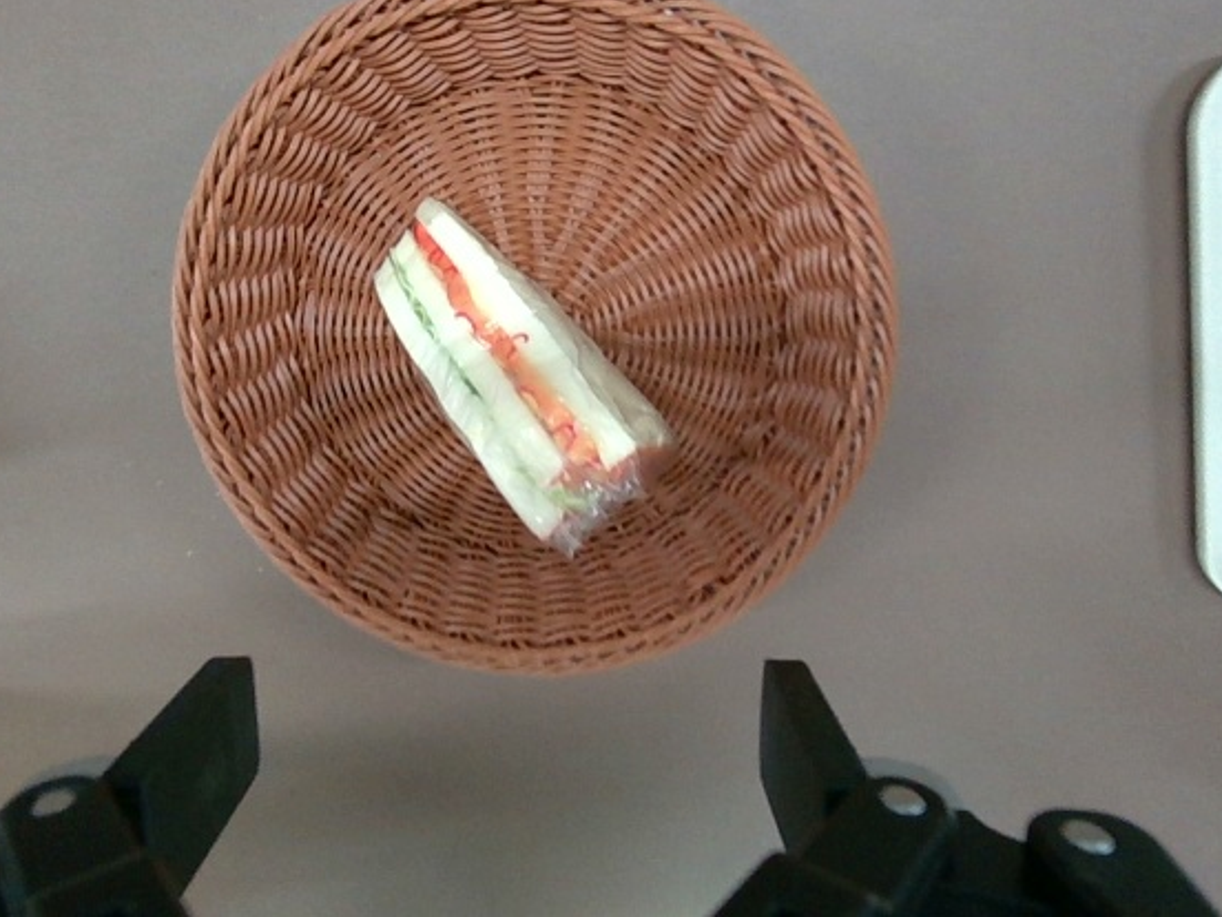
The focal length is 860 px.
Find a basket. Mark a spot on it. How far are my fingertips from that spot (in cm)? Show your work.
Where the fingertips would meet: pixel (515, 672), depth ≈ 16.3 cm
Basket: pixel (286, 189), depth ≈ 35.5 cm
Ahead = object depth - fingertip depth = 35.5 - 16.3 = 19.2 cm
Right of the fingertips ≈ -10.9 cm
Down from the fingertips ≈ -13.8 cm
Distance = √(ahead² + right² + down²) = √(19.2² + (-10.9)² + (-13.8)²) = 26.0 cm
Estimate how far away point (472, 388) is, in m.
0.312
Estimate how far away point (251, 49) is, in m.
0.371
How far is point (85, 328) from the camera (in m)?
0.400
